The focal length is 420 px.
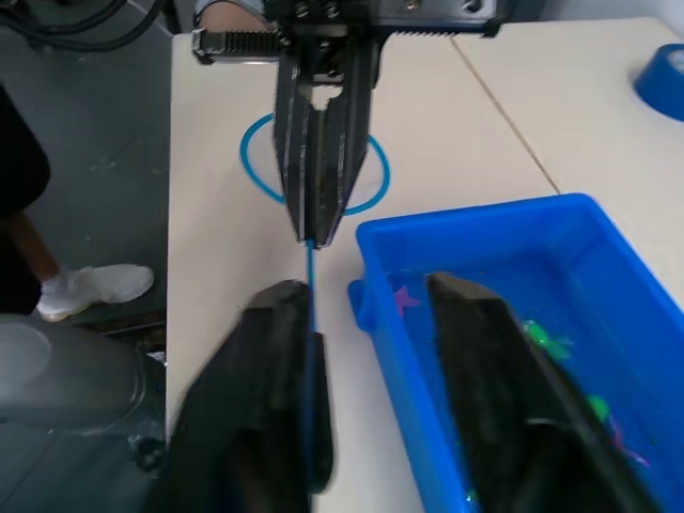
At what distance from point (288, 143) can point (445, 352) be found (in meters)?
0.097

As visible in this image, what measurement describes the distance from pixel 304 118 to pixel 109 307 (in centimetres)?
98.6

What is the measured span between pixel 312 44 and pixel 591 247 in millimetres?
286

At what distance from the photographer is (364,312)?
0.981ft

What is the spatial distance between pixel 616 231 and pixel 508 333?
30.3cm

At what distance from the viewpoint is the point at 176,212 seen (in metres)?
0.386

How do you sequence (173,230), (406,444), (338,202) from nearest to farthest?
(338,202) → (406,444) → (173,230)

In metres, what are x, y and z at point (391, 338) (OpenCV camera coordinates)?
(0.030, 0.050, 0.245)

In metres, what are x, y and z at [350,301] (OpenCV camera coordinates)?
(0.008, 0.039, 0.332)

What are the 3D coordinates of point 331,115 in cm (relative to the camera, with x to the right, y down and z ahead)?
(-0.3, -4.9, 15.0)

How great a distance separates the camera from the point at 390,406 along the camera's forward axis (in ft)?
0.945

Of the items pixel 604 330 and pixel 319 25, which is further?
pixel 604 330

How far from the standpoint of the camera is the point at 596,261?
0.326 meters

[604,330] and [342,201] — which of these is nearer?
[342,201]

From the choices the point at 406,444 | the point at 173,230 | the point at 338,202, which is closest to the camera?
the point at 338,202

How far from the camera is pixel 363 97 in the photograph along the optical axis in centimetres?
15.0

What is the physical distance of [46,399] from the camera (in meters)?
0.354

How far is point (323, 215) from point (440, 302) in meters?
0.069

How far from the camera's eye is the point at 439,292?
0.284 feet

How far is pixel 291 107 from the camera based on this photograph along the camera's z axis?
15.0 cm

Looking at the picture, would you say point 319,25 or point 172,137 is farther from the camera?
point 172,137

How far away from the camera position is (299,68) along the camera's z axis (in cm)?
15.4
